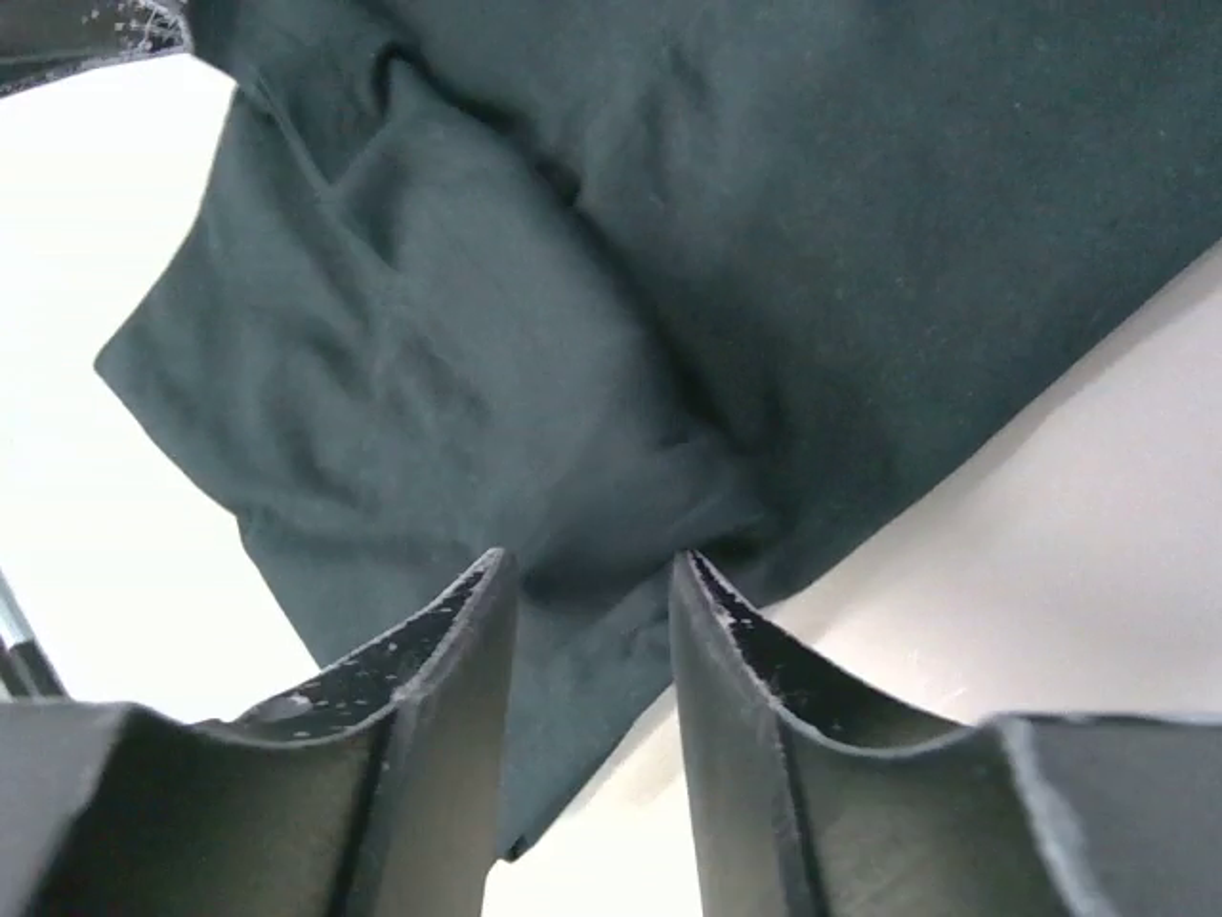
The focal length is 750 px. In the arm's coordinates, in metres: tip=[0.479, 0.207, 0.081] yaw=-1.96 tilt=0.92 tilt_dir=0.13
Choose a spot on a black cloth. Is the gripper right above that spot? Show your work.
Black cloth: at (596, 287)
Where the gripper would land: (683, 534)
Gap right in the picture ≈ -0.025 m
Gap up in the picture ≈ 0.060 m
Picture right, in the arm's axes = (cos(yaw), sin(yaw)) = (cos(-1.96), sin(-1.96)) = (-0.379, -0.925)
Picture up, in the arm's axes = (-sin(yaw), cos(yaw)) = (0.925, -0.379)
Move = gap right × picture right + gap up × picture up = -0.025 × (-0.379, -0.925) + 0.060 × (0.925, -0.379) = (0.065, 0.000) m
New position = tip + move = (0.479, 0.207) + (0.065, 0.000) = (0.544, 0.207) m
Distance to move = √(0.065² + 0.000²) = 0.065 m
Lined up (within 0.02 m)? 0.065 ≥ 0.02, so no
